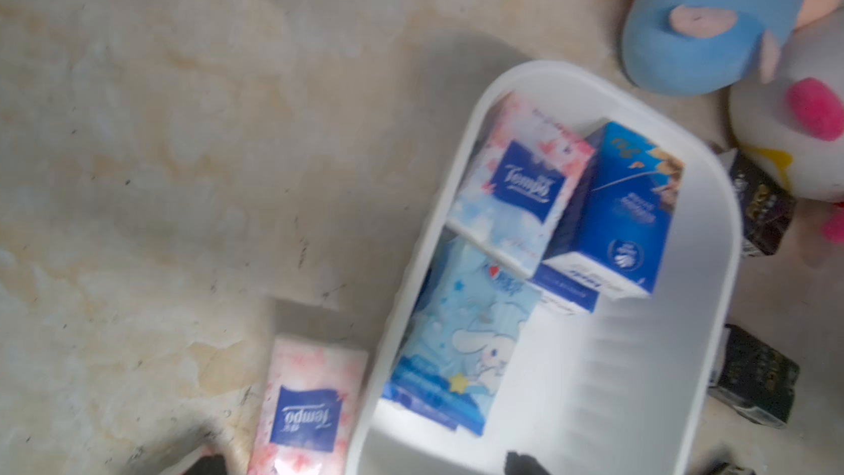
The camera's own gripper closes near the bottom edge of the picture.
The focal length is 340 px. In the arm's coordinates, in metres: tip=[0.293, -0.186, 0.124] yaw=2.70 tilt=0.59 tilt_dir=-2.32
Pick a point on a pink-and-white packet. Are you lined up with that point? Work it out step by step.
Pink-and-white packet: at (308, 414)
Going straight down, the gripper lands at: (342, 398)
Error right in the picture ≈ -0.017 m
Error up in the picture ≈ -0.006 m
Picture right, in the arm's axes = (cos(yaw), sin(yaw)) = (cos(2.70), sin(2.70)) = (-0.904, 0.427)
Picture up, in the arm's axes = (-sin(yaw), cos(yaw)) = (-0.427, -0.904)
Move = error right × picture right + error up × picture up = -0.017 × (-0.904, 0.427) + (-0.006) × (-0.427, -0.904) = (0.018, -0.002) m
New position = tip + move = (0.293, -0.186) + (0.018, -0.002) = (0.311, -0.188) m
Length of the move = √(0.018² + (-0.002)²) = 0.018 m
Lined up (within 0.02 m)? 0.018 < 0.02, so yes
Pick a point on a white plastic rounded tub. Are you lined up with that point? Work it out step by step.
White plastic rounded tub: at (606, 376)
Going straight down, the gripper lands at: (342, 398)
Error right in the picture ≈ 0.173 m
Error up in the picture ≈ 0.003 m
Picture right, in the arm's axes = (cos(yaw), sin(yaw)) = (cos(2.70), sin(2.70)) = (-0.904, 0.427)
Picture up, in the arm's axes = (-sin(yaw), cos(yaw)) = (-0.427, -0.904)
Move = error right × picture right + error up × picture up = 0.173 × (-0.904, 0.427) + 0.003 × (-0.427, -0.904) = (-0.158, 0.071) m
New position = tip + move = (0.293, -0.186) + (-0.158, 0.071) = (0.135, -0.115) m
Length of the move = √((-0.158)² + 0.071²) = 0.173 m
Lined up (within 0.02 m)? 0.173 ≥ 0.02, so no
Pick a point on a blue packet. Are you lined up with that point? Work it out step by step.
Blue packet: at (476, 303)
Going straight down, the gripper lands at: (342, 398)
Error right in the picture ≈ 0.058 m
Error up in the picture ≈ 0.046 m
Picture right, in the arm's axes = (cos(yaw), sin(yaw)) = (cos(2.70), sin(2.70)) = (-0.904, 0.427)
Picture up, in the arm's axes = (-sin(yaw), cos(yaw)) = (-0.427, -0.904)
Move = error right × picture right + error up × picture up = 0.058 × (-0.904, 0.427) + 0.046 × (-0.427, -0.904) = (-0.072, -0.017) m
New position = tip + move = (0.293, -0.186) + (-0.072, -0.017) = (0.221, -0.203) m
Length of the move = √((-0.072)² + (-0.017)²) = 0.074 m
Lined up (within 0.02 m)? 0.074 ≥ 0.02, so no
